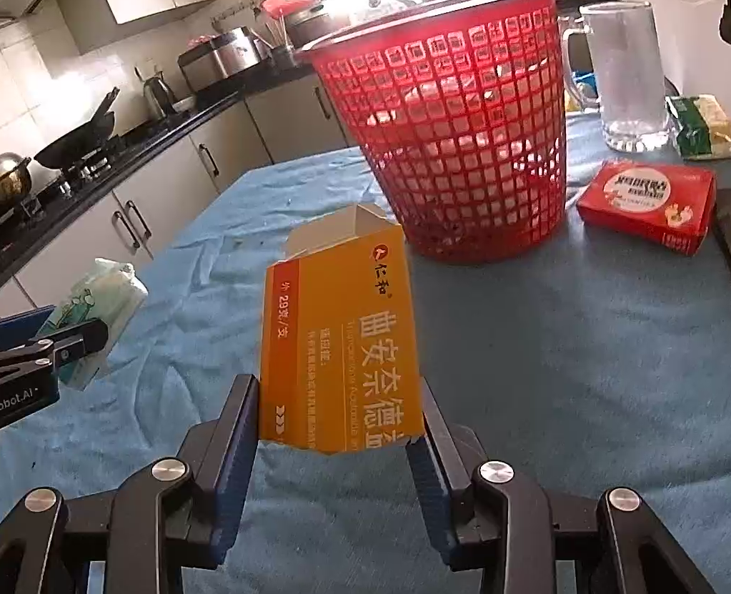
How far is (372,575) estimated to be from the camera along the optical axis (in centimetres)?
17.0

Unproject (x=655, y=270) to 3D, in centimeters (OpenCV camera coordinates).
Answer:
(19.8, -1.5, 25.1)

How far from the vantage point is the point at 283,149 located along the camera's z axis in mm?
1690

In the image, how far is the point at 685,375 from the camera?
0.615ft

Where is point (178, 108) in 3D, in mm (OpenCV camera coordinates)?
(-794, -810, 1641)

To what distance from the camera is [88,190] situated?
3.299 ft

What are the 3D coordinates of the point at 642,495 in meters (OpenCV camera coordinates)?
(0.126, 0.090, 0.154)

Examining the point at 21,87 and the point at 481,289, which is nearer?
the point at 481,289

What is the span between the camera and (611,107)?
1.223 feet

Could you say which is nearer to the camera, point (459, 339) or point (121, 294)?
point (121, 294)

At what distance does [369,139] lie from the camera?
284 millimetres

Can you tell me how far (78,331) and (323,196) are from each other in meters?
0.366

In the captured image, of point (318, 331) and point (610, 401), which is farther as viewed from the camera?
point (610, 401)

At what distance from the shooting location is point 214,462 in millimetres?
83

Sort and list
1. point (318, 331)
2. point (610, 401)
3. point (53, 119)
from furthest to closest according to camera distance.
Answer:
point (53, 119), point (610, 401), point (318, 331)

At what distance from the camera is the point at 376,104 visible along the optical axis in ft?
0.827

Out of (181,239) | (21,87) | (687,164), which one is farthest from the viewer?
(21,87)

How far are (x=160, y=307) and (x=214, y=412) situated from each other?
0.647 feet

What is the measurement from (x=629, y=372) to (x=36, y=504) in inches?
9.92

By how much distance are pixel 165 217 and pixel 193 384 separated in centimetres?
108.6

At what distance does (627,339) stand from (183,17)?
95.25 inches

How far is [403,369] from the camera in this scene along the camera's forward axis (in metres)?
0.096

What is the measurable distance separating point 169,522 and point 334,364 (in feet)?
0.176
